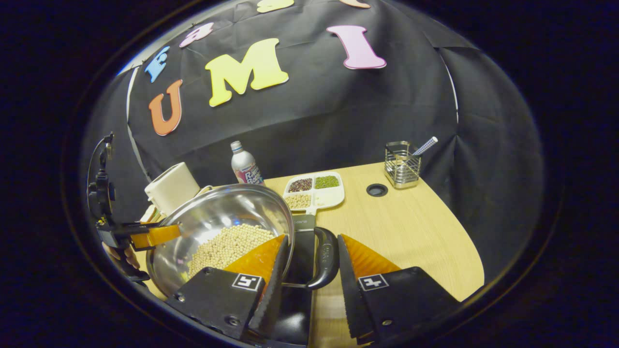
**The spot at (403, 127) vs the spot at (367, 220), which is nearer the lens?**
The spot at (367, 220).

**For this image, determine the depth of the spot at (186, 119). Give it in cm.**
Approximately 50.3 centimetres.

**What's the distance from my viewpoint to the spot at (432, 181)? Give it in cm.**
Approximately 61.1 centimetres.

**How much farther than the spot at (365, 227) is the spot at (271, 157) from the camera? Give it in cm.**
Approximately 35.8 centimetres.

**Where along the depth axis is the spot at (364, 123), counting from the camera? Give it in cm.**
Approximately 52.5 centimetres.

**What distance is there between the spot at (403, 127) and the spot at (367, 220)? Give it in cm.**
Approximately 46.8 centimetres.

